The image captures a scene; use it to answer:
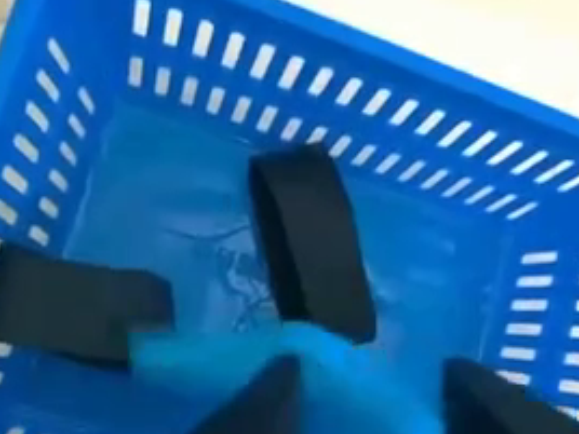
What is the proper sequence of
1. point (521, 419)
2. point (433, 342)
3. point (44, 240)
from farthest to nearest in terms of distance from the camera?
point (433, 342)
point (44, 240)
point (521, 419)

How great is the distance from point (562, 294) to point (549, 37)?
9.2 cm

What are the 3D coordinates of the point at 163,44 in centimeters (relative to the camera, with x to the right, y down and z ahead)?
(-2.9, -4.0, 16.7)

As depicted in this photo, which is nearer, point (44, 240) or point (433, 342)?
point (44, 240)

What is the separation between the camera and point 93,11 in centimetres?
15.6

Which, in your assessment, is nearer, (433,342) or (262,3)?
(262,3)

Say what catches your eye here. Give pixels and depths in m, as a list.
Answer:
- blue basket (78,186): 0.183 m

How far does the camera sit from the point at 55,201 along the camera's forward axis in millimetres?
170

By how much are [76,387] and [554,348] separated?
0.124 m

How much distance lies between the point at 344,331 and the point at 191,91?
2.84 inches

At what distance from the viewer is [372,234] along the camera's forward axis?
0.201 meters

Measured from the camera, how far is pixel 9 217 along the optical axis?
148mm

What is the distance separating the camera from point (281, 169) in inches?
7.24

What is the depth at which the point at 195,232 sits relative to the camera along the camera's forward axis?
0.625 feet

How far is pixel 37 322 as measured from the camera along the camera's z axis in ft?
0.466

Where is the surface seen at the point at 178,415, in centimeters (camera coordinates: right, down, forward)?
(-2.9, 5.2, 18.0)

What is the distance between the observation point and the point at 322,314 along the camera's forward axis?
17.2 cm
